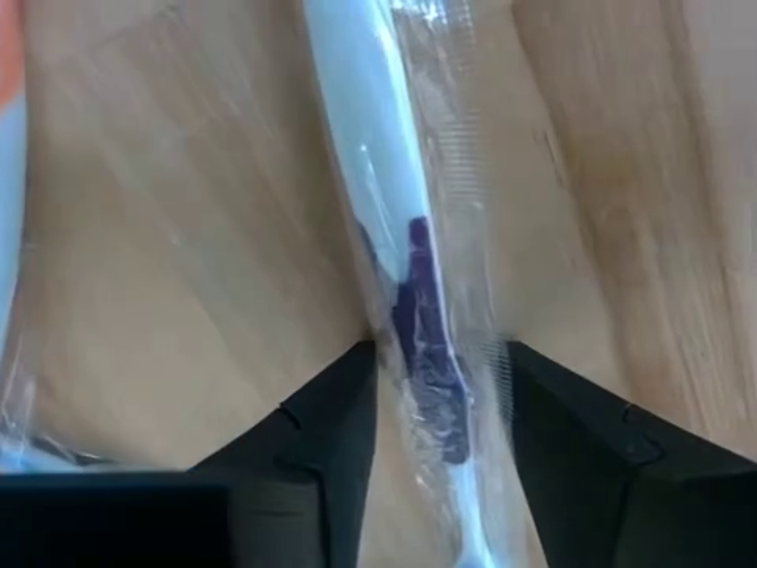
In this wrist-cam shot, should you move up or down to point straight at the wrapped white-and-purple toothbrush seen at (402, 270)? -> Up.
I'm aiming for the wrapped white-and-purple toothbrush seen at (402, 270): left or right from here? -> Left.
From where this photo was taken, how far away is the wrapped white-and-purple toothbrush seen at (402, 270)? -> ~9.0 cm.
